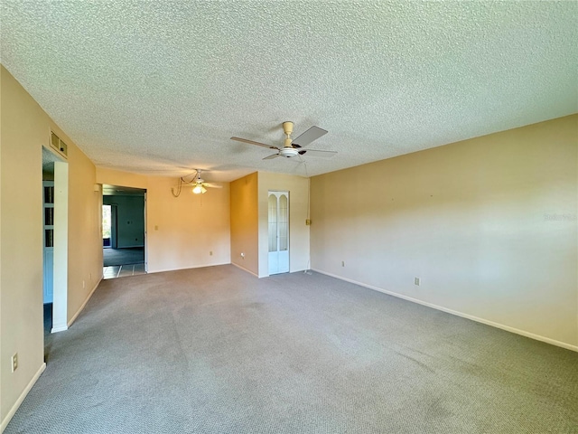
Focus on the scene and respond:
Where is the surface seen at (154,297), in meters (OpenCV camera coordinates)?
(-2.45, 1.48, 4.25)

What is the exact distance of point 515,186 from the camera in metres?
2.95

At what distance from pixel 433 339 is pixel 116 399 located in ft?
10.7

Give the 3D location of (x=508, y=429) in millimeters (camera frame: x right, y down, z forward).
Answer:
(1517, 1473, 1611)

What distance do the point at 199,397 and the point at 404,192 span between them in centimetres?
406

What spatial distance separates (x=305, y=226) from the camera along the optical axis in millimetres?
6367

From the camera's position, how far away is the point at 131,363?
2.33 metres

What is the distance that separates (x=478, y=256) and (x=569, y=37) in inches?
103

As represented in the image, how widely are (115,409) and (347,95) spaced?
316cm

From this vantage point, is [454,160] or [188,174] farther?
[188,174]

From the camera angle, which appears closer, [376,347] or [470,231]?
[376,347]

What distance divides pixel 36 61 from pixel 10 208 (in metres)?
1.06

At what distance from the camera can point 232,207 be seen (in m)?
7.14

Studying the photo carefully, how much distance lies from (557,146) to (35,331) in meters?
5.66

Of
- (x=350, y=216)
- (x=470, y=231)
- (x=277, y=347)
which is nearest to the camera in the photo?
(x=277, y=347)

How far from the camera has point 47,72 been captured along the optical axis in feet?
5.70

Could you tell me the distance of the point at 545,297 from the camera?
2.74 meters

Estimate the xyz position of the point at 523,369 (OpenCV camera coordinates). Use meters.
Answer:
(2.26, 1.47, 2.24)

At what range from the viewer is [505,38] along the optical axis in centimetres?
145

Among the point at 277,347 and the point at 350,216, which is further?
the point at 350,216

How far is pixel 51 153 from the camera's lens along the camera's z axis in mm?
2619

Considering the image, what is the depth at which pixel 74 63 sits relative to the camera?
1.64 metres

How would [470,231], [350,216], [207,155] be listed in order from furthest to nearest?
[350,216]
[207,155]
[470,231]
